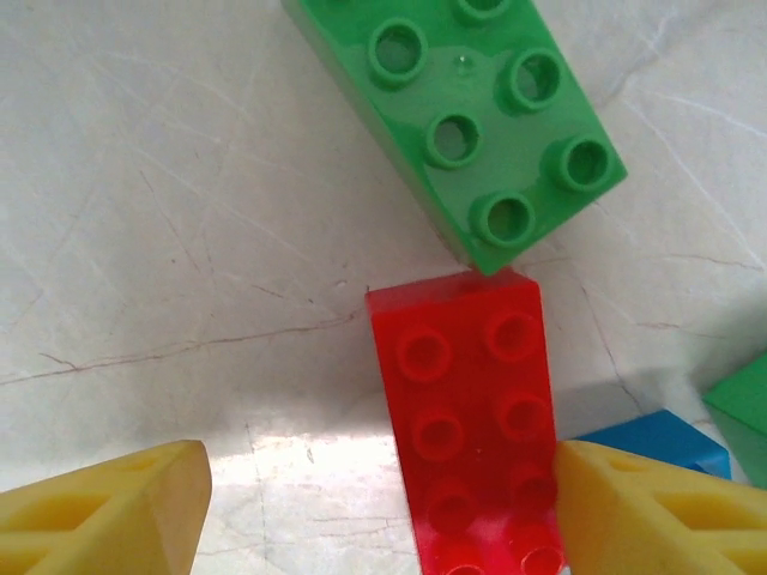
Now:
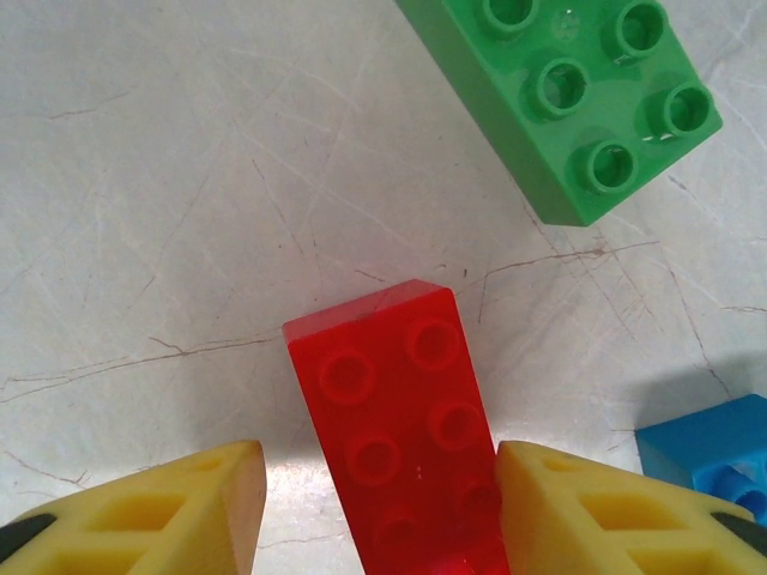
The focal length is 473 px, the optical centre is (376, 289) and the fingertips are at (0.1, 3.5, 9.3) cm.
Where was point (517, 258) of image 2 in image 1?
[422, 273]
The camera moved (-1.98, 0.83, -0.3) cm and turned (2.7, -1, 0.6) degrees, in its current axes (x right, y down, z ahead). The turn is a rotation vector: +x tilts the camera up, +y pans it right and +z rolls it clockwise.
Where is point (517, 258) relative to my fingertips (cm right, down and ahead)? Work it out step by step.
In image 1: (422, 273)
Lens distortion: small
Without the rotation = (422, 273) rotated by (-2.7, 1, -0.6) degrees = (430, 295)
Parallax in x = 430 - 517 = -87 px
Pixels from centre = 430 - 376 = 54 px
Depth = (focal length · move right - pixels from centre · move ahead) / parallax = (473 · (-1.98) - 54 · (-0.3)) / (-87) = (-936.54 - (-16.2)) / (-87) = -920.34 / (-87) = 10.6 cm
Right of the camera = (x - centre x) · depth / focal length = (517 - 376) · 10.6 / 473 = 3.2 cm
Down from the camera = (y - centre y) · depth / focal length = (258 - 289) · 10.6 / 473 = -0.7 cm
From the fingertips = (right, down, depth) - fingertips = (3.2, -0.7, 10.6) - (0.1, 3.5, 9.3) = (3.1, -4.2, 1.3) cm
Is that point where the fingertips would close? no
